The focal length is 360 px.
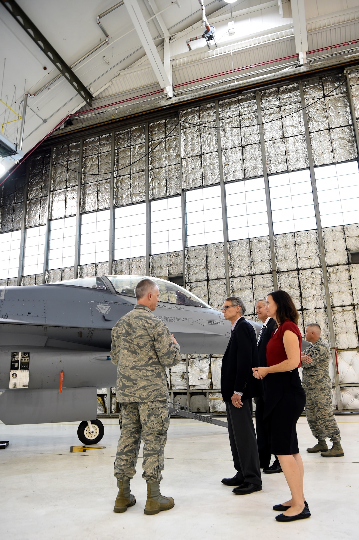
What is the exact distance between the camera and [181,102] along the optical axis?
15.1m

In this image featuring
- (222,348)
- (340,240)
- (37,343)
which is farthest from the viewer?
(340,240)

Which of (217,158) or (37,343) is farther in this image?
(217,158)

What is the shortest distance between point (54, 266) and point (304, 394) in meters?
14.7

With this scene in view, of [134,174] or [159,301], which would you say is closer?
[159,301]

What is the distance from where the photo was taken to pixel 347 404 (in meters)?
11.4

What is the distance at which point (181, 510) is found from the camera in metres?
2.79

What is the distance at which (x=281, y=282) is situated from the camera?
41.4 feet

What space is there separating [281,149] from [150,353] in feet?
41.7

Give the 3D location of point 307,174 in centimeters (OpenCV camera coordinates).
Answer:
(469, -349, 1336)

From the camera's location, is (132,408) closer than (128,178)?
Yes

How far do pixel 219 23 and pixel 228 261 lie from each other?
9.52m

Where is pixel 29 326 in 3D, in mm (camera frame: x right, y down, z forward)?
(-2346, 883, 5680)

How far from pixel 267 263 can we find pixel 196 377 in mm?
4725

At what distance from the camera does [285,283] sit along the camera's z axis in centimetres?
1256

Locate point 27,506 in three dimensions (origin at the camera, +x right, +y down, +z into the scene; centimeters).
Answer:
(-125, 195, 300)

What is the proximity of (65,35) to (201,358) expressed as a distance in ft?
39.1

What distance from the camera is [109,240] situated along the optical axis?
15.1 m

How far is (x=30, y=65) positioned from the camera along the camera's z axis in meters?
12.0

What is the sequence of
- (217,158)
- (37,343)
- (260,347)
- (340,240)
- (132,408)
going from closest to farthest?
(132,408)
(260,347)
(37,343)
(340,240)
(217,158)

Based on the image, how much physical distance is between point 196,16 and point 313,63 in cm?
502

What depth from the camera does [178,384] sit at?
12.9m

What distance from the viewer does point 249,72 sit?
48.4ft
